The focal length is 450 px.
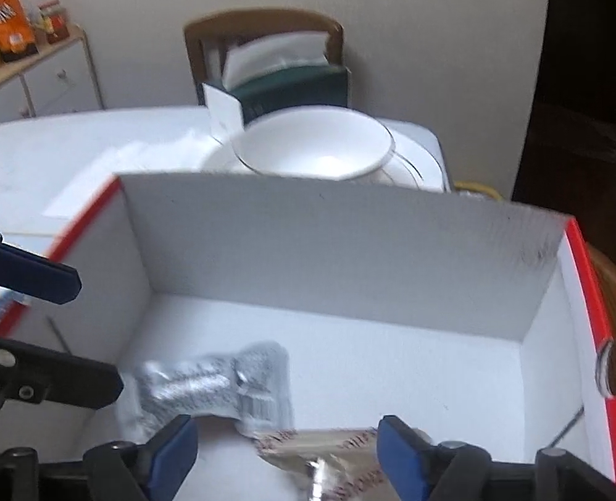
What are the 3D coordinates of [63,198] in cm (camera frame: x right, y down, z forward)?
(-27.2, -6.6, 46.4)

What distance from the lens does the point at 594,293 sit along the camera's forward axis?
182 millimetres

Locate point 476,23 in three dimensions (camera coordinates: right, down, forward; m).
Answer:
(0.420, -0.580, 1.001)

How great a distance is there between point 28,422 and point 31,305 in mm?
63

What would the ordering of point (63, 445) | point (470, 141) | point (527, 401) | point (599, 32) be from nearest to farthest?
1. point (63, 445)
2. point (527, 401)
3. point (470, 141)
4. point (599, 32)

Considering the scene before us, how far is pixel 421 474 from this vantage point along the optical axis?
94 mm

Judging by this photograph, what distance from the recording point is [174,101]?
1318 millimetres

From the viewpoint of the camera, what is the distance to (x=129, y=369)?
28.2 centimetres

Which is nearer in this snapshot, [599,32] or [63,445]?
[63,445]

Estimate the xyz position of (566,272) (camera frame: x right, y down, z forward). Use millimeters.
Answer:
(138, 8, 218)

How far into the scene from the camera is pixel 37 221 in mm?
436

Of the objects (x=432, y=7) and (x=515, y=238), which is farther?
(x=432, y=7)

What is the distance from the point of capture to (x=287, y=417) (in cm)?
25.4

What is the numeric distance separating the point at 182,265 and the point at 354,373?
0.455 ft

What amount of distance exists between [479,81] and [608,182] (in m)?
1.306

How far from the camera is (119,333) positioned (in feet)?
0.946

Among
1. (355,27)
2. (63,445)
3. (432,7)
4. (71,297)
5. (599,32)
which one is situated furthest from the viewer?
(599,32)

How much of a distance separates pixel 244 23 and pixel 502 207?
1.063 m

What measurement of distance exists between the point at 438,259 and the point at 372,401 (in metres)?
0.094

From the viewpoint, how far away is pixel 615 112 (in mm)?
2361

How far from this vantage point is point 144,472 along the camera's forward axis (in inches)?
3.54

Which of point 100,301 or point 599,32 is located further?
point 599,32

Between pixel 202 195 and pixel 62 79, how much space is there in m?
1.176
